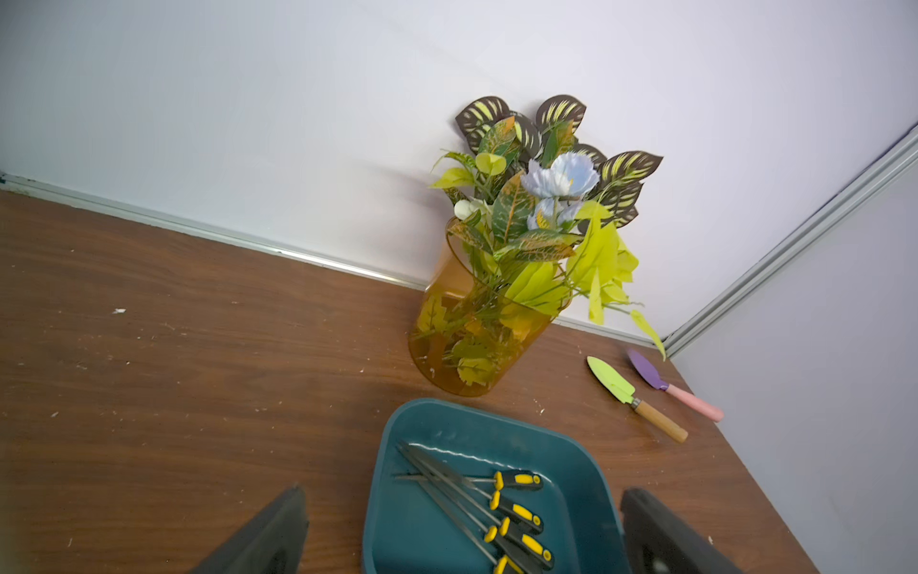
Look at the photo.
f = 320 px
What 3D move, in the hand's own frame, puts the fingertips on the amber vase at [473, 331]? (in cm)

right 1.7 cm, down 10.3 cm and forward 26.6 cm

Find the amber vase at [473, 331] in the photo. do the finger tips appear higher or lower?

lower

